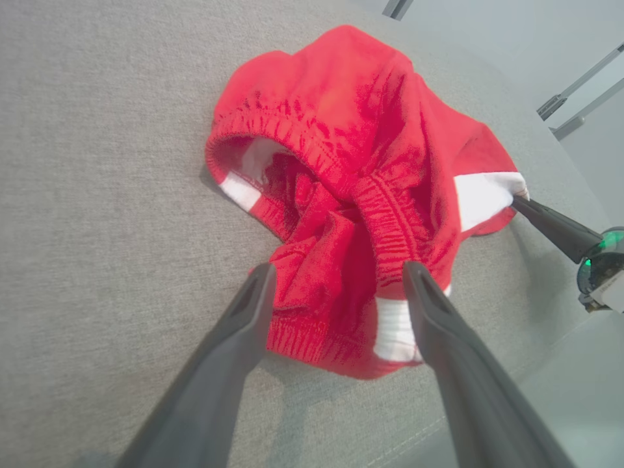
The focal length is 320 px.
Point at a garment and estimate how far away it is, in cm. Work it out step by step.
Position in the image: (375, 177)
Edges: (212, 123), (450, 274)
Apparent size = √((450 - 212)² + (274 - 123)²) = 282 px
True size ≈ 12.8 cm
Distance from the camera = focal length · true size / apparent size = 320 · 12.8 / 282 = 14.5 cm
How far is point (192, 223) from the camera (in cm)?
16.1
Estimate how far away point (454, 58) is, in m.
0.47
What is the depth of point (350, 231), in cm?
14.0
